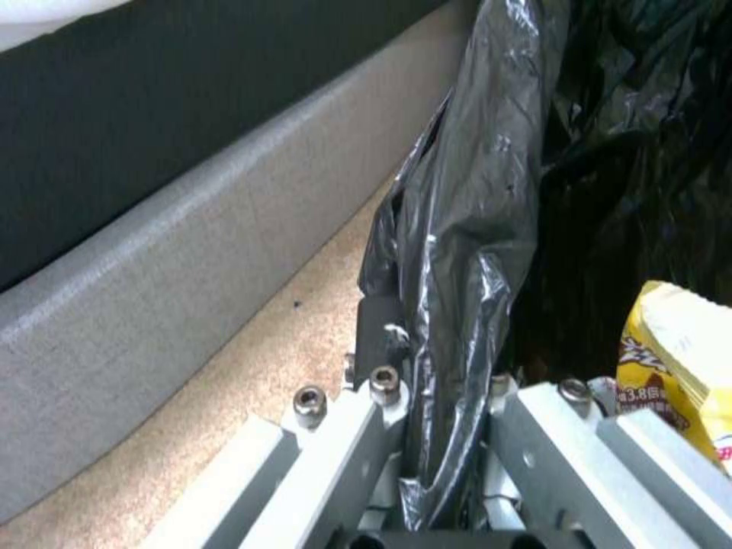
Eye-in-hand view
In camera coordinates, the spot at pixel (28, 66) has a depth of 10.3 inches.
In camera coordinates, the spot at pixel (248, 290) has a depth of 18.9 inches.
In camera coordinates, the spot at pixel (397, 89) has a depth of 20.9 inches.
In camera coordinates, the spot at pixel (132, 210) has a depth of 13.7 inches.
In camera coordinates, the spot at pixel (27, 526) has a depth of 15.4 inches.
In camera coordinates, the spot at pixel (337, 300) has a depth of 20.0 inches.
